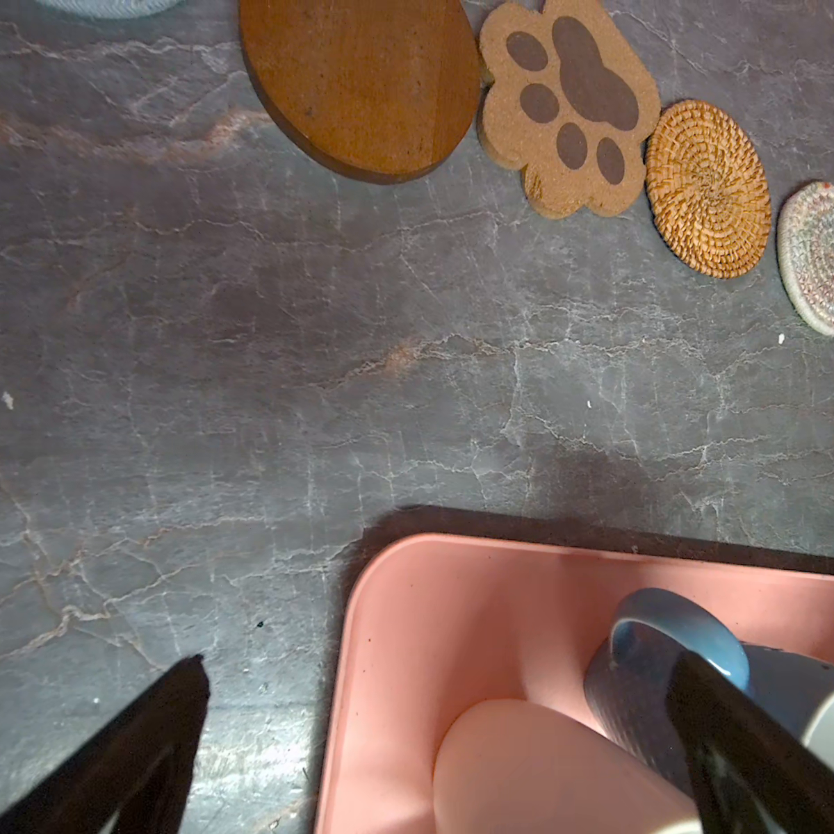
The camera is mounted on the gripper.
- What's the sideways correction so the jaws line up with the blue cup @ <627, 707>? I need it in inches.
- 3.3 in right
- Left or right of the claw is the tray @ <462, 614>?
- Right
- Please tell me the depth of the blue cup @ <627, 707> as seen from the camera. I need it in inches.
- Approx. 8.0 in
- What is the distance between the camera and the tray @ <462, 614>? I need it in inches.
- Approx. 8.5 in
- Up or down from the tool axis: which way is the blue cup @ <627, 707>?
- Down
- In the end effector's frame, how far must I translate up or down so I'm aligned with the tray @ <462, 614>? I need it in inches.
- 3.4 in down
